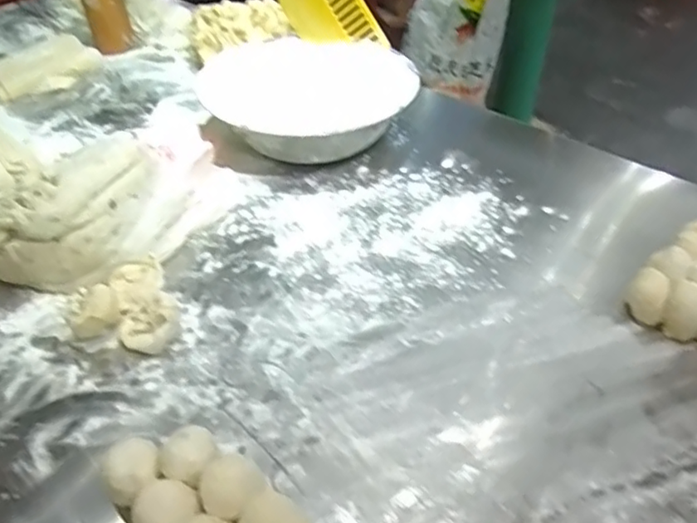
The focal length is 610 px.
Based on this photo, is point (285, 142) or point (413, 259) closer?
point (413, 259)

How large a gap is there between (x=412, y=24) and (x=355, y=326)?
1.540m

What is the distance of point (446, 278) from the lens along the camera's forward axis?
627mm

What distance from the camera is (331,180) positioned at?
0.762 metres

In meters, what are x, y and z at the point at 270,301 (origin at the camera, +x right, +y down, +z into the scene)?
(-0.078, 0.040, 0.609)

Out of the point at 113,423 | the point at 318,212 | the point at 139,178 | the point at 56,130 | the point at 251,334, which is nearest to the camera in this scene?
the point at 113,423

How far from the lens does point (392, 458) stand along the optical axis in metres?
0.478

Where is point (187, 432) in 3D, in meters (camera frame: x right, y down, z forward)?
(-0.119, 0.127, 0.451)

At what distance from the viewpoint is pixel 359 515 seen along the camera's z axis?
44.3cm

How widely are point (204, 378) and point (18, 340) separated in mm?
191

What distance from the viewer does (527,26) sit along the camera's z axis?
210.6 centimetres

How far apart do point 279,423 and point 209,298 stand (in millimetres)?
169

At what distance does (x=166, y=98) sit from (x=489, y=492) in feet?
2.461

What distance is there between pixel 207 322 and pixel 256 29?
0.553m

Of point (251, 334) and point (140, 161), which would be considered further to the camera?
point (140, 161)

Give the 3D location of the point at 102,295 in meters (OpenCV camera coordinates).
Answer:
(-0.232, 0.032, 0.572)

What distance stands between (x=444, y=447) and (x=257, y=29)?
2.364ft

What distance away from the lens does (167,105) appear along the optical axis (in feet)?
3.001

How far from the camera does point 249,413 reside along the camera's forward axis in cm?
51.0

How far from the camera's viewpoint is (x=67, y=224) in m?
0.588

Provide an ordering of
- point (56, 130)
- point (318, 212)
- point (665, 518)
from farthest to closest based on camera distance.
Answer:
point (56, 130), point (318, 212), point (665, 518)

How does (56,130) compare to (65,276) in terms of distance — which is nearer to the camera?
(65,276)

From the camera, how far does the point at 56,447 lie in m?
0.490
